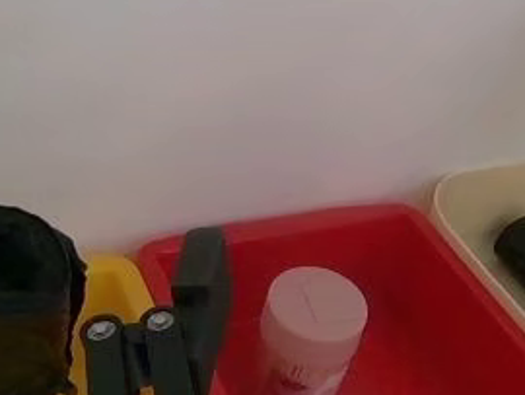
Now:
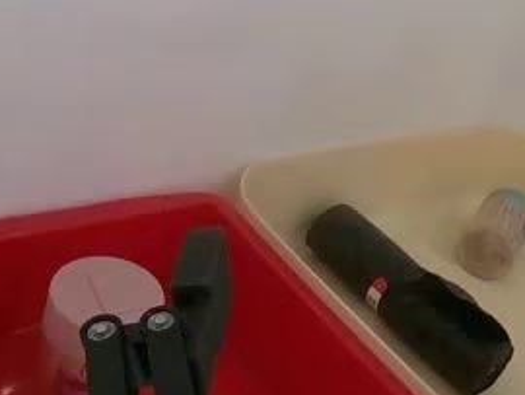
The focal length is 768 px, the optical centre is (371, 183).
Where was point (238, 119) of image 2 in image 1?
[435, 134]
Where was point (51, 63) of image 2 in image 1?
[275, 88]
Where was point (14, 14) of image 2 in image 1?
[247, 46]
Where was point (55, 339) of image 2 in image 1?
[270, 341]
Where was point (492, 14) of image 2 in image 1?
out of view
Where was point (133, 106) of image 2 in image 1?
[342, 124]
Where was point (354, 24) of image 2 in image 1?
out of view
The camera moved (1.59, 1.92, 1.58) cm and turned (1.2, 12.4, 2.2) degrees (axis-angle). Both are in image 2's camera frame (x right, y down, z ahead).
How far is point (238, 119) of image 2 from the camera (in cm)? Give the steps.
In image 1: (435, 134)
Lens distortion: small
With the camera's turn undone = (435, 134) rotated by (-1.2, -12.4, -2.2) degrees = (266, 151)
Disparity in y = 151 − 119 = 32 px
Pixels from centre = 151 − 183 = -32 px
Depth = (focal length × move down − pixels from centre × move ahead) / disparity = (768 × 1.92 − (-32) × 1.58) / 32 = (1474.56 − (-50.56)) / 32 = 1525.12 / 32 = 47.7 cm
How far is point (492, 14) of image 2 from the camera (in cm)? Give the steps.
In image 1: out of view, so can't triangulate
Depth by eye ≈ 58.9 cm
